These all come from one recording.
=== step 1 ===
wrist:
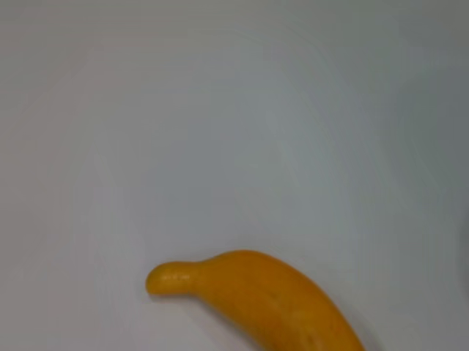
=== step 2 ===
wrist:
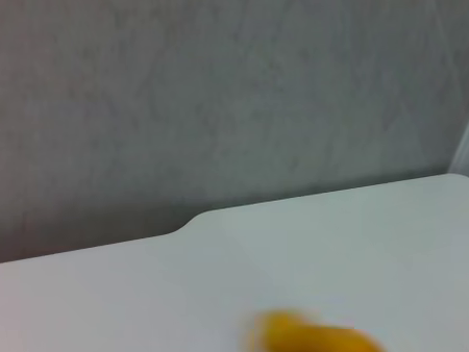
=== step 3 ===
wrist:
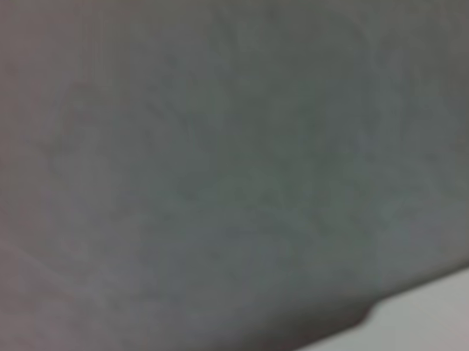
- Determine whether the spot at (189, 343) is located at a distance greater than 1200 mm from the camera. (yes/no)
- no
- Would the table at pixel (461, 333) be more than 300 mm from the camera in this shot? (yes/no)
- yes
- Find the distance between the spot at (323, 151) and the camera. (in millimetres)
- ~556 mm
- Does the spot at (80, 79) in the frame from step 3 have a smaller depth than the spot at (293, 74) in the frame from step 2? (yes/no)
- yes
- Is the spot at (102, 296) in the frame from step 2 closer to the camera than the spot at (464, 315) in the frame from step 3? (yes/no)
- yes
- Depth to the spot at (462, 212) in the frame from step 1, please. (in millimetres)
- ~252 mm
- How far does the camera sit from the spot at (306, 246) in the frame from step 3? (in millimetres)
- ~582 mm
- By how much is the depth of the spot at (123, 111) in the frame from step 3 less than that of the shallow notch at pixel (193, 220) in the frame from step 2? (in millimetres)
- 161 mm
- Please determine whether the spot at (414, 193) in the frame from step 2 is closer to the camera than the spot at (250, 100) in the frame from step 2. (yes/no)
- no
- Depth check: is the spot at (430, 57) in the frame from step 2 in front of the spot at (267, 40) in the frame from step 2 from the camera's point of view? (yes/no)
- no
